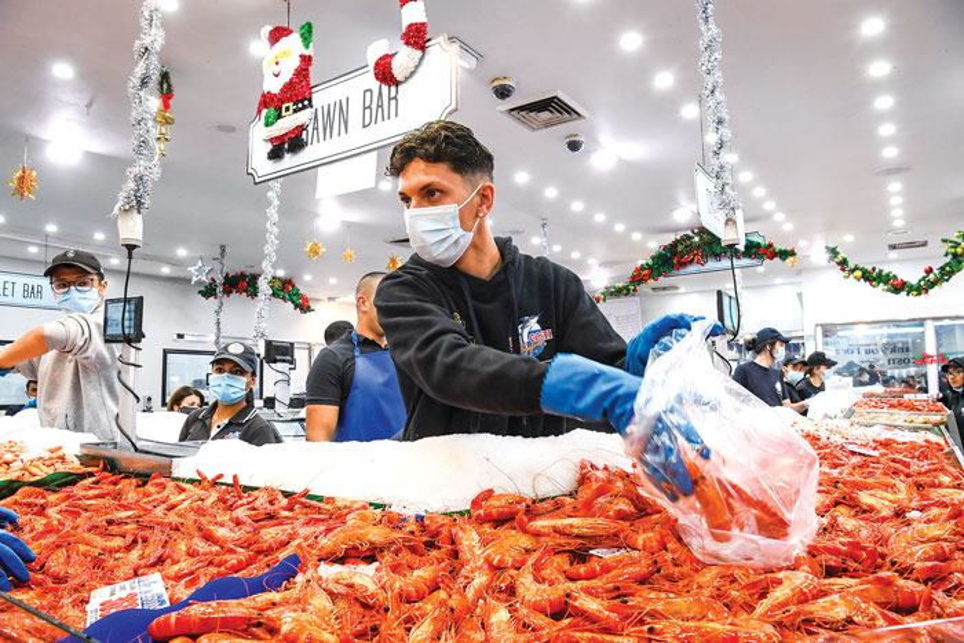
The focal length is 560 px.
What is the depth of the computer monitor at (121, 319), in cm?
228.5
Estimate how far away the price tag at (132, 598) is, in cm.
86.8
